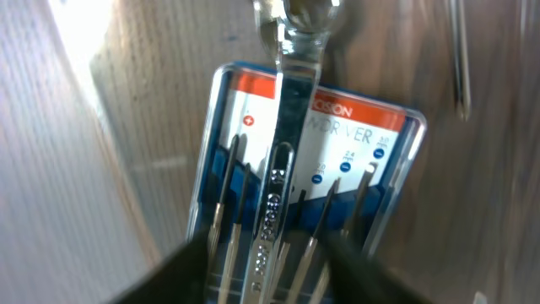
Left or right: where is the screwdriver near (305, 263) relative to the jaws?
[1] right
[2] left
[1] right
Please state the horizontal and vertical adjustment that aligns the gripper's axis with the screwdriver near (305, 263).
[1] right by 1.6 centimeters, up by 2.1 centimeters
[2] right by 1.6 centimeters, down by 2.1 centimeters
[2] right by 1.6 centimeters, down by 2.1 centimeters
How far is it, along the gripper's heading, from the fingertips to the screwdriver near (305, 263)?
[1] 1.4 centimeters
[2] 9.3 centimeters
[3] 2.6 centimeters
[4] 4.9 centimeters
[1] 1.4 centimeters
